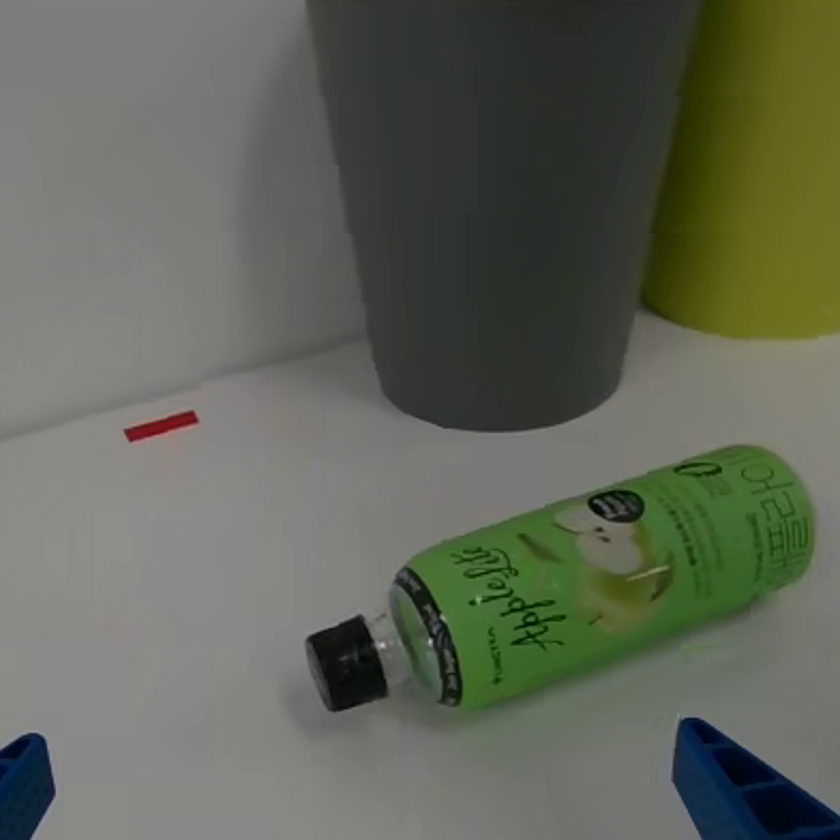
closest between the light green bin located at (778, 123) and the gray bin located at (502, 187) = gray bin
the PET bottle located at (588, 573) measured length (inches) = 8.1
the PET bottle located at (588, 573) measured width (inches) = 2.5
